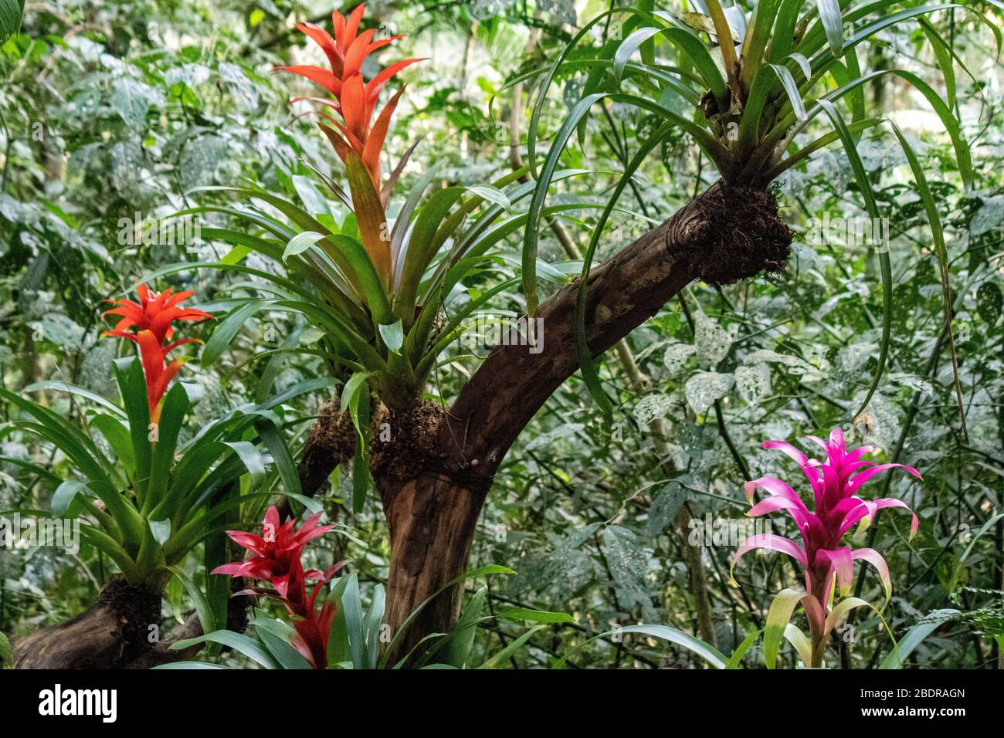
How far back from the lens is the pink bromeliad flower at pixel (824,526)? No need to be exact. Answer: about 162cm
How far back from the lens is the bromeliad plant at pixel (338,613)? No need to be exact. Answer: about 181cm
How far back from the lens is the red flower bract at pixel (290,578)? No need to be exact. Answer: about 171cm
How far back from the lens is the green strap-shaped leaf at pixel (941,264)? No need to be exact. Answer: about 158cm
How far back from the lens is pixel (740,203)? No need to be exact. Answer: about 163cm
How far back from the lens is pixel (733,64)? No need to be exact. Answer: about 164cm
